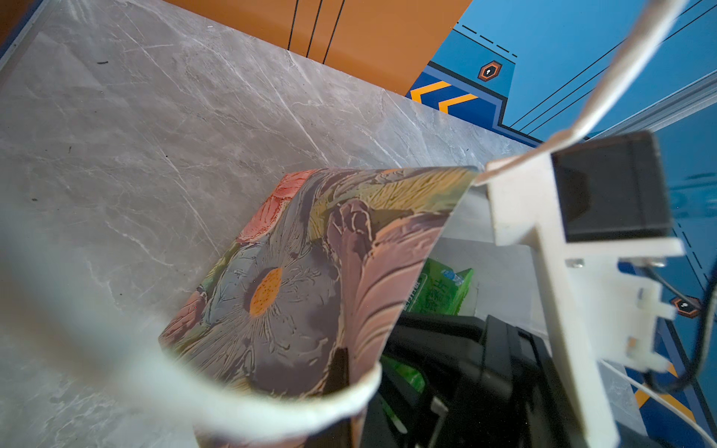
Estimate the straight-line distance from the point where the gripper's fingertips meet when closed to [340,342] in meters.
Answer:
0.010

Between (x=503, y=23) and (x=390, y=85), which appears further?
(x=390, y=85)

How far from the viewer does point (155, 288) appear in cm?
27.9

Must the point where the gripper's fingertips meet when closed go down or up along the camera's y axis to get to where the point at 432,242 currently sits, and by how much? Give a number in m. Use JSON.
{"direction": "up", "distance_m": 0.043}

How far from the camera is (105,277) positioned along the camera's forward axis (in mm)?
265

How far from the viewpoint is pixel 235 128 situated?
0.383 metres

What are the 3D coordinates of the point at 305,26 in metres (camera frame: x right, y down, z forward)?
(-0.086, -0.340, 0.470)

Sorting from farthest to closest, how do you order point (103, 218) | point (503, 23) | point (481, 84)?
point (481, 84)
point (503, 23)
point (103, 218)

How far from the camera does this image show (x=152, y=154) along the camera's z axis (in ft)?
1.066

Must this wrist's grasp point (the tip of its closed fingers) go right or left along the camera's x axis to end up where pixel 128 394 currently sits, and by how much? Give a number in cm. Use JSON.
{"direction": "left", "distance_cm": 21.6}

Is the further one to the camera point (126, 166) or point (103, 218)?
point (126, 166)

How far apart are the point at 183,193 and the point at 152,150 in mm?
67

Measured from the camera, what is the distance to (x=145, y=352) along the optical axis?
0.258 metres

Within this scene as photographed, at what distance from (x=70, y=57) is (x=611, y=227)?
0.546m

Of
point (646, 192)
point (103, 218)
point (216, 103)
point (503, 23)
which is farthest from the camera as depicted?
point (503, 23)

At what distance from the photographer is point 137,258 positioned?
0.282 meters

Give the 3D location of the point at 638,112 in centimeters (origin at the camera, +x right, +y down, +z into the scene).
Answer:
(74.1, -25.9, 64.5)

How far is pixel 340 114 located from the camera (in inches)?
18.81

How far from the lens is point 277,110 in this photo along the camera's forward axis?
425mm

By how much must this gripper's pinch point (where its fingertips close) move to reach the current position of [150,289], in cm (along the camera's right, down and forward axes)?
(-22.2, 2.1, 18.2)

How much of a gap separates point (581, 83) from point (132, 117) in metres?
0.880

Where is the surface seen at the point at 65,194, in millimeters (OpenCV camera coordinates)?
(-315, -26, 276)

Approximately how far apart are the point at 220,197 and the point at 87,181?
0.136m

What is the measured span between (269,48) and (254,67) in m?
0.060

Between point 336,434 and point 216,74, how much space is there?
1.584 feet

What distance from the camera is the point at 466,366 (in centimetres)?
9.3

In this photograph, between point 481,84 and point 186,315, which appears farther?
point 481,84
